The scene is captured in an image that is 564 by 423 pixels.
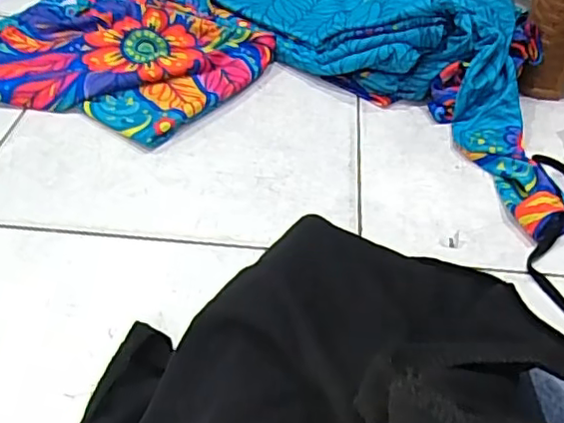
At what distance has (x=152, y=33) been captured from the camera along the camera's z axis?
0.784 meters

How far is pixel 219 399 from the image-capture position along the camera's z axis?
0.323m

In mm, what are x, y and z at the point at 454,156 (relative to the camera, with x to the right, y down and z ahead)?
(206, -66, 696)

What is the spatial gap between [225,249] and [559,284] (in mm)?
329

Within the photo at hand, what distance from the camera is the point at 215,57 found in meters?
0.778

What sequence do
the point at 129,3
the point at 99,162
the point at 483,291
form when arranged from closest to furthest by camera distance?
the point at 483,291 → the point at 99,162 → the point at 129,3

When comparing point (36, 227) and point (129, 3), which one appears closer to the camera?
point (36, 227)

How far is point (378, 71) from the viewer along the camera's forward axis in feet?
2.434

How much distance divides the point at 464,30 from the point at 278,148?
28.0 centimetres

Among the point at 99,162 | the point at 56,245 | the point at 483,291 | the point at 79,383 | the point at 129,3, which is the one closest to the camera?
the point at 483,291

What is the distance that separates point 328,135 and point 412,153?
10.3cm

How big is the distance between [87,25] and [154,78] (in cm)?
13.2

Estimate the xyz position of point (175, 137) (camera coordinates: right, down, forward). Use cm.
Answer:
(-12.1, -8.5, 68.9)

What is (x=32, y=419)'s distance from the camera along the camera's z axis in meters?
0.468

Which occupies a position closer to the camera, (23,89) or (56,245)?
(56,245)

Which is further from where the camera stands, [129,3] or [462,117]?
[129,3]

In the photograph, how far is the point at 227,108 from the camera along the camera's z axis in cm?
72.7

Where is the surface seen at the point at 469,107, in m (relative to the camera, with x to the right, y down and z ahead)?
(0.234, -0.130, 0.724)

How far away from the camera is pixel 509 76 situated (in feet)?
2.472

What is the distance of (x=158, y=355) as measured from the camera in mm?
486

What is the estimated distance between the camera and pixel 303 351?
290 mm

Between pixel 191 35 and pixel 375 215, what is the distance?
14.69 inches

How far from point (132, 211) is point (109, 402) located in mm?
213
